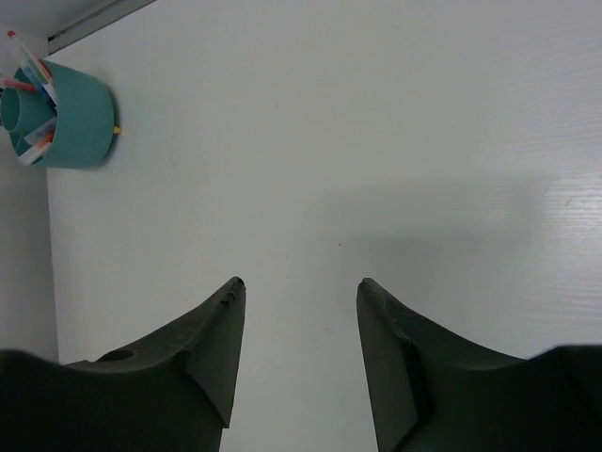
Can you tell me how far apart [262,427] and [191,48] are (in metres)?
0.487

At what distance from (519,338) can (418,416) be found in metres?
0.287

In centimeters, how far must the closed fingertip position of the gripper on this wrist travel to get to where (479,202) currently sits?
22.8

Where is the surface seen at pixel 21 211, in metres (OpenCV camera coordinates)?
(-0.559, -0.034, 0.719)

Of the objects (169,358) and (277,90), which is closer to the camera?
(169,358)

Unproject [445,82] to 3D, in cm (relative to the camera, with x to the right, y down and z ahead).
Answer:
(12.3, -12.8, 32.3)

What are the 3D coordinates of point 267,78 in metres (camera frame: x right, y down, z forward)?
(-0.043, -0.170, 0.419)

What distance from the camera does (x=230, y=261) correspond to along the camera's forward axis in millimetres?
460

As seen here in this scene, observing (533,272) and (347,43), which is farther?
(347,43)

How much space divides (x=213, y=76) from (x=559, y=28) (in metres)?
0.359

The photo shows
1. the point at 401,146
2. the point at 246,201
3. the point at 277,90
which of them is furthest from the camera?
the point at 246,201

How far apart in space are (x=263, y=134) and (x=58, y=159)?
29.4 cm

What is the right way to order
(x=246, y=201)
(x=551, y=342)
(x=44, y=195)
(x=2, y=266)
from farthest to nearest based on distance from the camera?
(x=44, y=195) > (x=2, y=266) > (x=246, y=201) > (x=551, y=342)

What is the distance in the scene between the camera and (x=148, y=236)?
540mm

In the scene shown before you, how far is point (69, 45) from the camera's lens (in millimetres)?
623

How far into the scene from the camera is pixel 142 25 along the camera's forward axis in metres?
0.527

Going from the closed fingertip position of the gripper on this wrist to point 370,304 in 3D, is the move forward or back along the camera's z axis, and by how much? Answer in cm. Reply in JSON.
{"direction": "back", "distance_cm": 3.3}

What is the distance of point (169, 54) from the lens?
500 mm

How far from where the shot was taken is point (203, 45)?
0.468m

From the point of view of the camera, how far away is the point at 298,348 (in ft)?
1.365

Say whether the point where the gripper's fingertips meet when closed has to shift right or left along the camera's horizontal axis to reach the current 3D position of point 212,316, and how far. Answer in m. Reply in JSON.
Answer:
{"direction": "left", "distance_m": 0.023}

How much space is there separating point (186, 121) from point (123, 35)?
0.196m

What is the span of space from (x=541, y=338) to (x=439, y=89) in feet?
0.739

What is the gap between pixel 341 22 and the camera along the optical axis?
370mm

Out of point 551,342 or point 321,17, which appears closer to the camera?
point 551,342

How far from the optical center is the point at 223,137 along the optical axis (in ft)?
1.499

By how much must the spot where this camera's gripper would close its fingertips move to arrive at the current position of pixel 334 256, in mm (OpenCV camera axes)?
(32, 6, 238)
